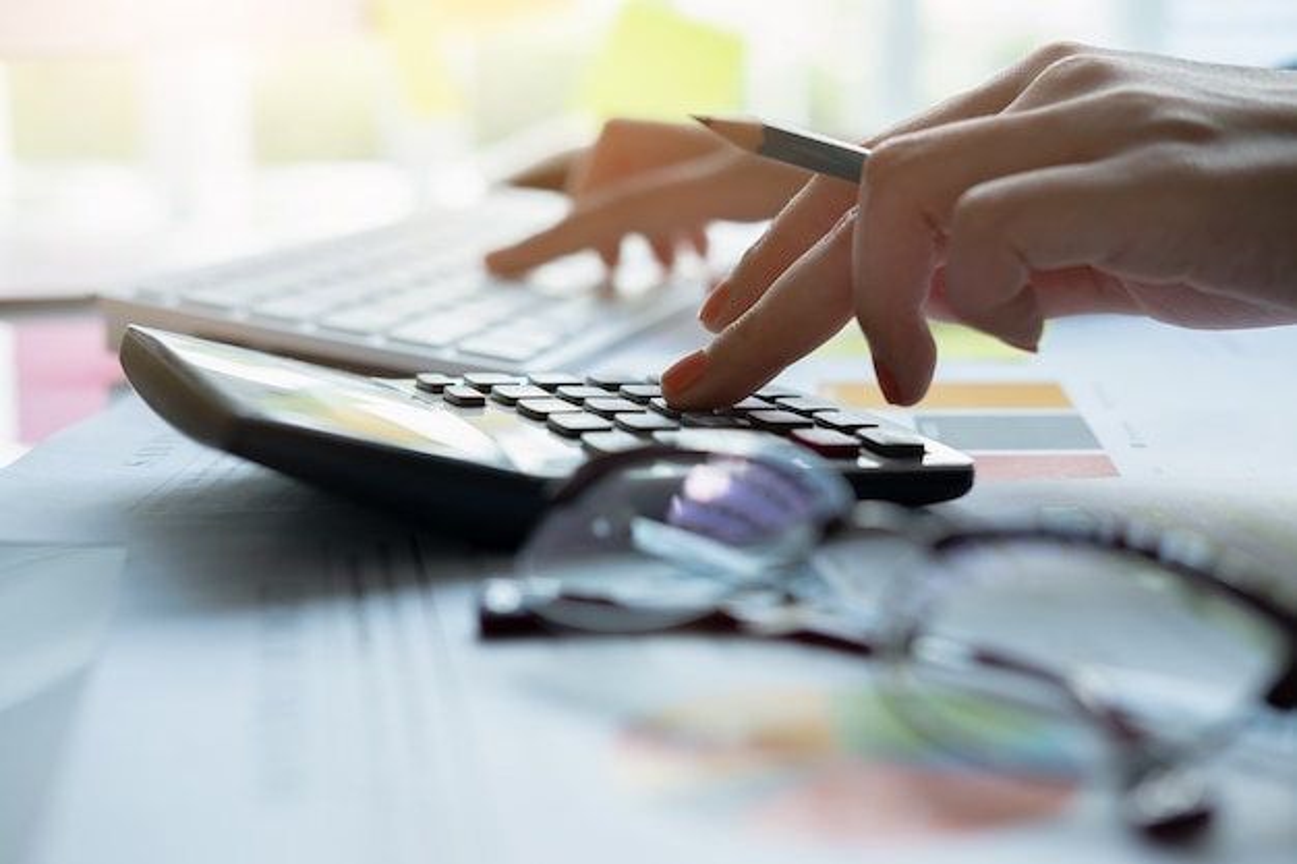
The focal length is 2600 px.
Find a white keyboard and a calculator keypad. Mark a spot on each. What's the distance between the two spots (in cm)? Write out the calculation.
White keyboard: pixel (415, 297), depth ≈ 74.5 cm
Calculator keypad: pixel (657, 419), depth ≈ 55.8 cm
Difference in the image plane ≈ 7.7 cm
Depth difference = 74.5 - 55.8 = 18.7 cm
Distance = sqrt(difference in the image plane^2 + depth difference^2) = sqrt(7.7^2 + 18.7^2) = 20.2 cm
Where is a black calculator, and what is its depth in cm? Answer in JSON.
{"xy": [487, 432], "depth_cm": 53.8}
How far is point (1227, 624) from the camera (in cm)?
42.9
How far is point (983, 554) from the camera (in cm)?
43.7
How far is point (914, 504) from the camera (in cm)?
54.4
